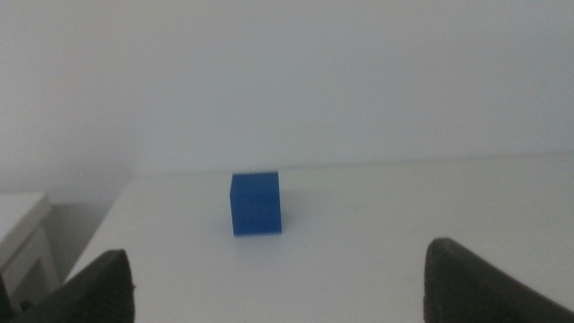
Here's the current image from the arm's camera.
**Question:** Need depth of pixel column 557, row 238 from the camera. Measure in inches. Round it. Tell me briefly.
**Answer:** I'd estimate 19in.

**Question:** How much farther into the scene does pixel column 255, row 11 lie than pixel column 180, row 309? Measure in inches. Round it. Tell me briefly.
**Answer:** It's 7in farther away.

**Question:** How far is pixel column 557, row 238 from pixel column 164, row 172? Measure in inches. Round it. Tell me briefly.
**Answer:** Around 19in, point to point.

